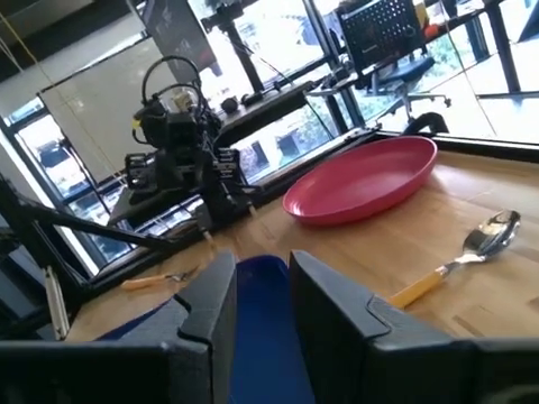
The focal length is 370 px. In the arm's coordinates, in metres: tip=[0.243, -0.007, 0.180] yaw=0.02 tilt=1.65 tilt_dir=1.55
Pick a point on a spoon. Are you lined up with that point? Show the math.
Spoon: at (487, 240)
Spot straight below the gripper: below the picture
Offset right in the picture ≈ 0.169 m
Offset up in the picture ≈ 0.221 m
Picture right, in the arm's axes = (cos(yaw), sin(yaw)) = (cos(0.02), sin(0.02)) = (1.000, 0.020)
Picture up, in the arm's axes = (-sin(yaw), cos(yaw)) = (-0.020, 1.000)
Move = offset right · picture right + offset up · picture up = 0.169 · (1.000, 0.020) + 0.221 · (-0.020, 1.000) = (0.165, 0.224) m
Goal = tip + move = (0.243, -0.007) + (0.165, 0.224) = (0.408, 0.217) m
Length of the move = √(0.165² + 0.224²) = 0.278 m
Lined up (within 0.02 m)? 0.278 ≥ 0.02, so no
